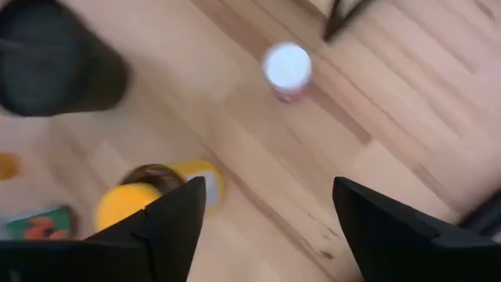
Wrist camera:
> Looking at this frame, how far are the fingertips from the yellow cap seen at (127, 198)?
0.117 m
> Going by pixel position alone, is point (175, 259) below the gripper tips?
yes
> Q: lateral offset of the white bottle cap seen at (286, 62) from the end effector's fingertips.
0.020 m to the right
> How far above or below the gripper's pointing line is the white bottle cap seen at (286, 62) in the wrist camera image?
0.043 m up
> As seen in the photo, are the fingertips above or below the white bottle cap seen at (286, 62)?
below
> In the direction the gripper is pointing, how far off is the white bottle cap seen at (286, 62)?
0.128 m
